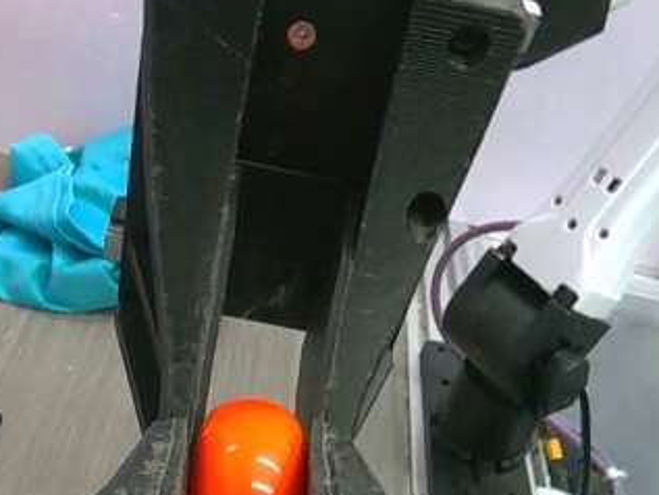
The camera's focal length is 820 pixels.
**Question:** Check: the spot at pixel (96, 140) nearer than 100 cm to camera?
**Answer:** Yes

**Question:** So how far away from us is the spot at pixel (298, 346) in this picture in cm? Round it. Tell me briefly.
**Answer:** Around 62 cm.

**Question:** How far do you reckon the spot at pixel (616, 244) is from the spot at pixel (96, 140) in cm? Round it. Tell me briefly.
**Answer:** About 45 cm, straight-line.

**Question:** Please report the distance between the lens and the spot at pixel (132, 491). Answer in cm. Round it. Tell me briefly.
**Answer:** About 10 cm.

